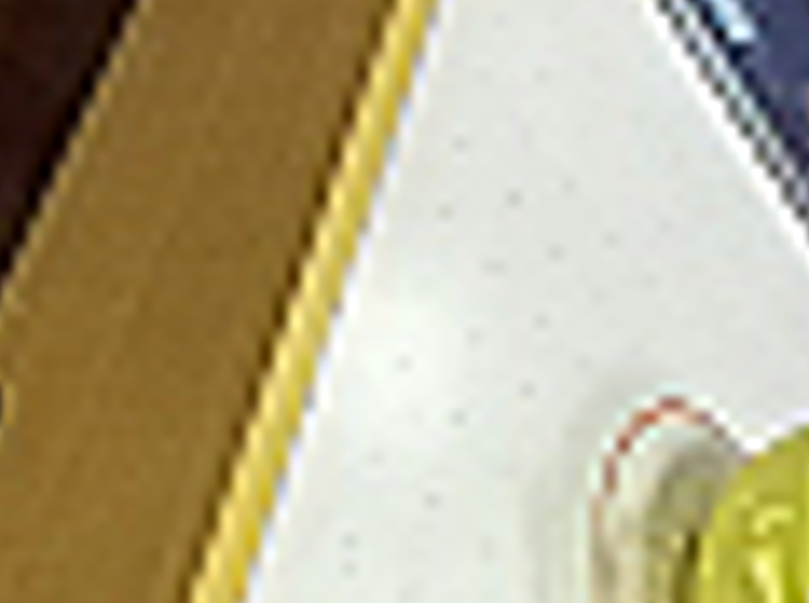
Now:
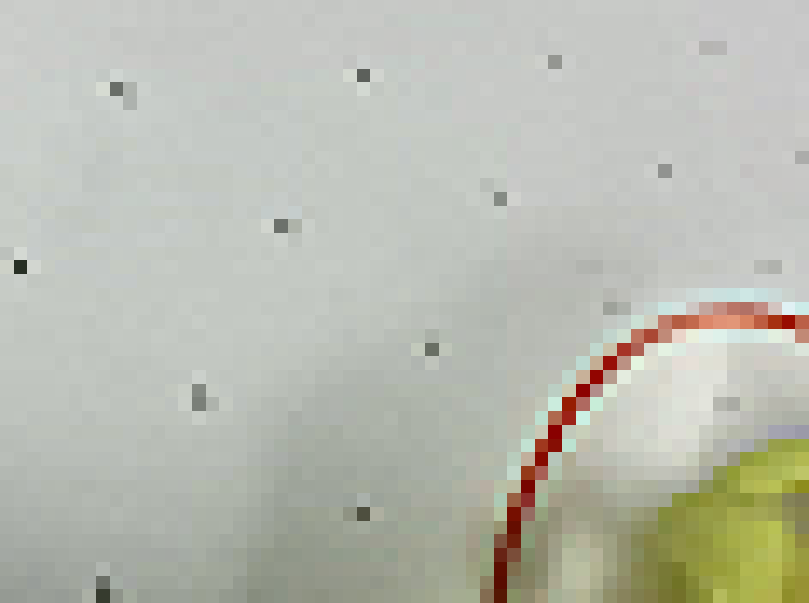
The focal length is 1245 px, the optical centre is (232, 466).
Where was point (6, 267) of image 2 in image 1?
[458, 422]
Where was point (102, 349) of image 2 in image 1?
[486, 452]
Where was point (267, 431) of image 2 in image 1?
[533, 480]
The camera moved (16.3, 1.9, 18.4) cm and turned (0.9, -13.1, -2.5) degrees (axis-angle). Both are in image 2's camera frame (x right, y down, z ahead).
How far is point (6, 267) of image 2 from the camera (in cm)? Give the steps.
In image 1: (458, 422)
Lens distortion: small
Without the rotation = (458, 422) rotated by (-0.9, 13.1, 2.5) degrees = (772, 456)
Parallax in x = 772 − 6 = 766 px
Pixels from centre = 772 − 232 = 540 px
Depth = (focal length × move right − pixels from centre × move ahead) / parallax = (1245 × 16.3 − 540 × 18.4) / 766 = (20293.5 − 9936) / 766 = 10357.5 / 766 = 13.5 cm
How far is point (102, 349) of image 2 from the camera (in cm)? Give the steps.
In image 1: (486, 452)
Lens distortion: small
Without the rotation = (486, 452) rotated by (-0.9, 13.1, 2.5) degrees = (803, 490)
Parallax in x = 803 − 102 = 701 px
Pixels from centre = 803 − 232 = 571 px
Depth = (focal length × move right − pixels from centre × move ahead) / parallax = (1245 × 16.3 − 571 × 18.4) / 701 = (20293.5 − 10506.4) / 701 = 9787.1 / 701 = 14.0 cm
